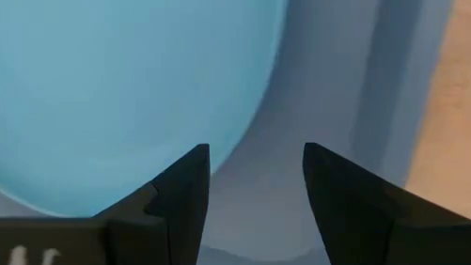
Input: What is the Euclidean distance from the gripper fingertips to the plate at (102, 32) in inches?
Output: 4.7 inches in a straight line.
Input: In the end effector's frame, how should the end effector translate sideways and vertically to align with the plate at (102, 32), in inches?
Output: Move 3.2 inches left and 1.3 inches up.
